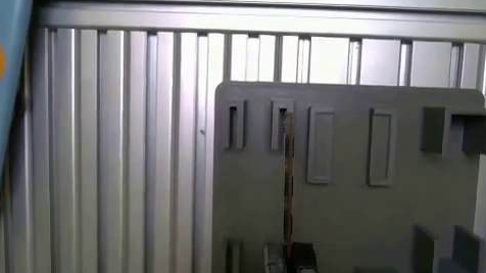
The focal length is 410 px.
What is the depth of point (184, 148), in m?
0.323
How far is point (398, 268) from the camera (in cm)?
31.9
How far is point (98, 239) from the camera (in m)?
0.333
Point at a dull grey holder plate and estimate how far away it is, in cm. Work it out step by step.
Location: (387, 155)
Endpoints: (215, 175), (475, 198)
Span in the image = √((475 - 215)² + (198 - 175)²) = 261 px
True span ≈ 20.5 cm
Depth = focal length · true span / span in the image = 410 · 20.5 / 261 = 32.2 cm
